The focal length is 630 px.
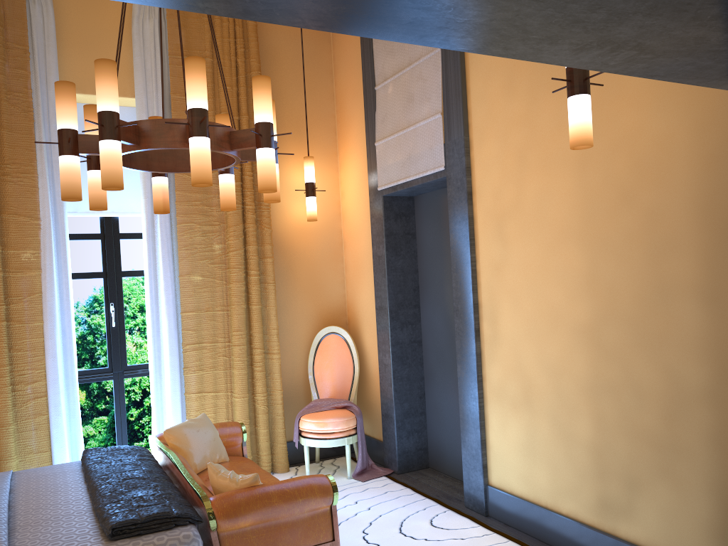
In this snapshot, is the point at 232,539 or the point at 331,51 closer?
the point at 232,539

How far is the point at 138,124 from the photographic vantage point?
9.15ft

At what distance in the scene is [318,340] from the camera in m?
5.35

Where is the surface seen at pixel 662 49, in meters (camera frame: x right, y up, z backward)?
(0.84, 0.66, -1.77)

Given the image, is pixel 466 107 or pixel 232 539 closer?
pixel 232 539

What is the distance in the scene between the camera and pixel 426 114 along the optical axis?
4240 millimetres

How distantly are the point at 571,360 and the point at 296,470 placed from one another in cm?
270

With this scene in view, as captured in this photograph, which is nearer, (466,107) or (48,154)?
(466,107)

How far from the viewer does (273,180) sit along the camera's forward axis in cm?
292

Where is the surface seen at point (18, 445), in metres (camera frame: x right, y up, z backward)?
(-2.34, -1.08, -4.28)

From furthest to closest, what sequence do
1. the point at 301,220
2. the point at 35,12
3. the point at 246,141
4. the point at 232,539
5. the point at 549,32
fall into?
the point at 301,220
the point at 35,12
the point at 246,141
the point at 232,539
the point at 549,32

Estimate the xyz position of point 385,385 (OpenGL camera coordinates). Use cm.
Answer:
(17, -78, -497)

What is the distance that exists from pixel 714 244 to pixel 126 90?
4.13 meters

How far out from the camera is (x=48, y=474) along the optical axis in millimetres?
3438

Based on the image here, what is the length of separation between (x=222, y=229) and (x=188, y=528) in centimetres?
279

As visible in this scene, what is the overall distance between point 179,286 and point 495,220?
2.50m

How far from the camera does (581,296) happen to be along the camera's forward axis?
10.5 ft

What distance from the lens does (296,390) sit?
5366 mm

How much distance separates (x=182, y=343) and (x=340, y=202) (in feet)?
6.04

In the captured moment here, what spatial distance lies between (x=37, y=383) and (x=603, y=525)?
3.68 metres

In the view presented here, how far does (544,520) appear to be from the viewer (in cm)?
349

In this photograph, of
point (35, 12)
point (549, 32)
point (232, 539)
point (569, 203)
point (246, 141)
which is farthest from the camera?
point (35, 12)

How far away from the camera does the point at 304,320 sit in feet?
17.8
